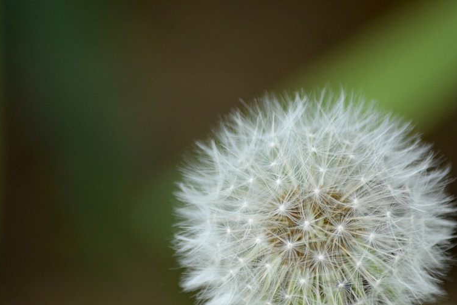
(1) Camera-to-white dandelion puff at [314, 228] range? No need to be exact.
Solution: 3 inches
